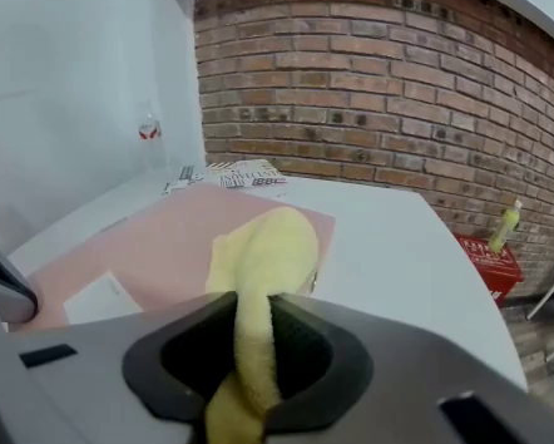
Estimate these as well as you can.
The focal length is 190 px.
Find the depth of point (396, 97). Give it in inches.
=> Approximately 18.7 inches.
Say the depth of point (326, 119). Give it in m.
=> Roughly 0.555 metres from the viewpoint.
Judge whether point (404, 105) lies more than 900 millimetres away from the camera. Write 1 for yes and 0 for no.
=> 0
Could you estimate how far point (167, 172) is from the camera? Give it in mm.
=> 486 millimetres from the camera.
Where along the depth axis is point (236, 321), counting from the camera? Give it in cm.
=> Somewhere near 10.0 centimetres.
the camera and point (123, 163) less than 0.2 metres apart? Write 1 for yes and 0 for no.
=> 0
